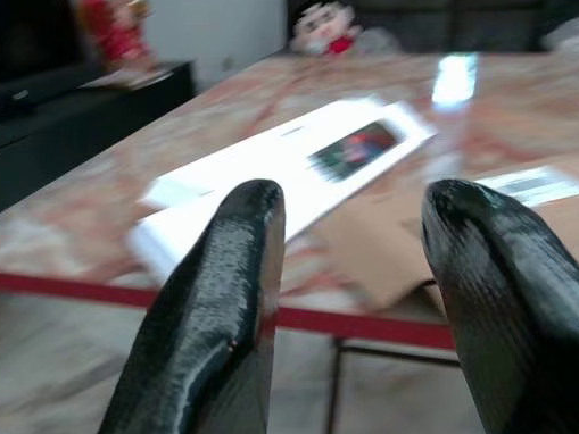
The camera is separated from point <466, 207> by 78 mm.
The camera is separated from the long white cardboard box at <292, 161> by 373 mm.
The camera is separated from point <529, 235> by 68 mm.
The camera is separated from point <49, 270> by 309 mm.
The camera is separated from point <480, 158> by 439 mm.
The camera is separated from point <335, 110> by 476 mm.
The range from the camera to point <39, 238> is 351 mm.
